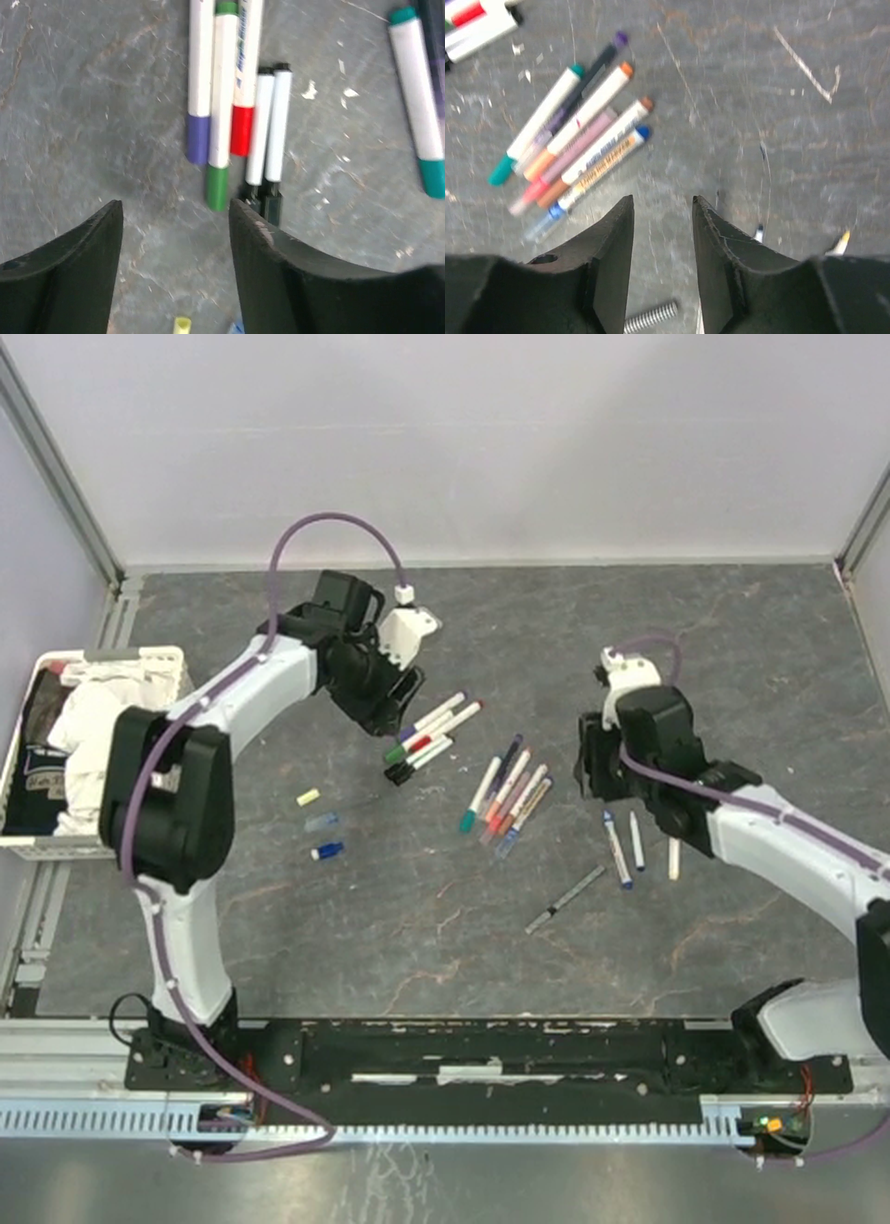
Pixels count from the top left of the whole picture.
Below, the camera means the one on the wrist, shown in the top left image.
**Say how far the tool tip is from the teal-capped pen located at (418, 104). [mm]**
158 millimetres

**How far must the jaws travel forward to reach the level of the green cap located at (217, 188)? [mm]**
31 millimetres

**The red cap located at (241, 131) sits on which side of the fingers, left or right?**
right

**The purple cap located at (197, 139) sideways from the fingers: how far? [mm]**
14 millimetres right

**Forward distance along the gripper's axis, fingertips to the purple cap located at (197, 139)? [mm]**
48 millimetres

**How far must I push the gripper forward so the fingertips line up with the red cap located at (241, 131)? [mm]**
51 millimetres

